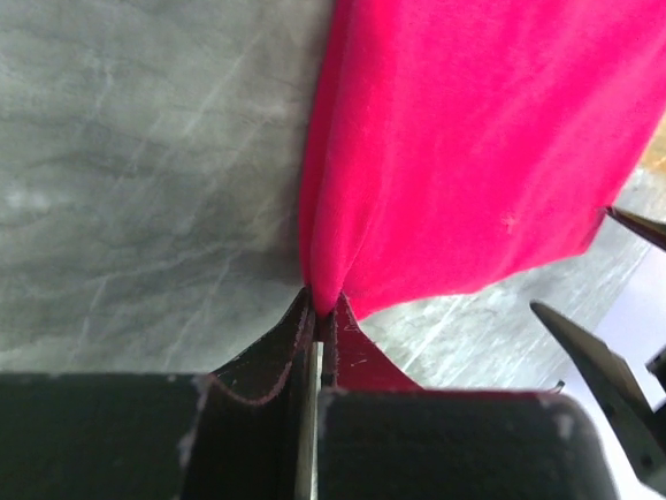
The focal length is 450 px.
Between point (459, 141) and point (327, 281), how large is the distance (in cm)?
7.3

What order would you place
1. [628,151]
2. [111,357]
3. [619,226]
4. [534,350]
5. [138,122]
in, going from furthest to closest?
[534,350] > [619,226] > [628,151] > [111,357] > [138,122]

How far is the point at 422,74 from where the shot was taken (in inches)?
5.35

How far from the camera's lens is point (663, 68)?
9.24 inches

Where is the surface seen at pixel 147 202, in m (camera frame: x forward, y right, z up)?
(0.109, -0.044, 0.011)

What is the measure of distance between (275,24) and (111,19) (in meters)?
0.04

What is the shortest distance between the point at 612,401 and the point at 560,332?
0.05 meters

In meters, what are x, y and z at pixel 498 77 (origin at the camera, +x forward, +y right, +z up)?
(0.158, 0.059, 0.061)

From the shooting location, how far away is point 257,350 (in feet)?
0.30

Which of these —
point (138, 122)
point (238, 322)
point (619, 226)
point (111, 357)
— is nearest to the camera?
point (138, 122)

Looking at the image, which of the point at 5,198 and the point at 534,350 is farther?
the point at 534,350

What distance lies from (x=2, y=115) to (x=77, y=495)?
0.08 metres

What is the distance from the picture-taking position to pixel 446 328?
26.8 centimetres

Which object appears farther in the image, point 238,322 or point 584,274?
point 584,274

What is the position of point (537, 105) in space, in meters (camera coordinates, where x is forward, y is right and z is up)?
(0.184, 0.086, 0.060)

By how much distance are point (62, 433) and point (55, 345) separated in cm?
9.6

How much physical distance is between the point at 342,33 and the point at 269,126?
30 millimetres

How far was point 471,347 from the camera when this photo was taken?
1.025ft

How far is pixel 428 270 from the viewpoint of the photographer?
0.629ft

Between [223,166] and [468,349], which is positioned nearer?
[223,166]

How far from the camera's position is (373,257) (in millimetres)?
164

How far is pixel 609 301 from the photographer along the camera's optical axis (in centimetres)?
56.7

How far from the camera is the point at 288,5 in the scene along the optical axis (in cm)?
10.4
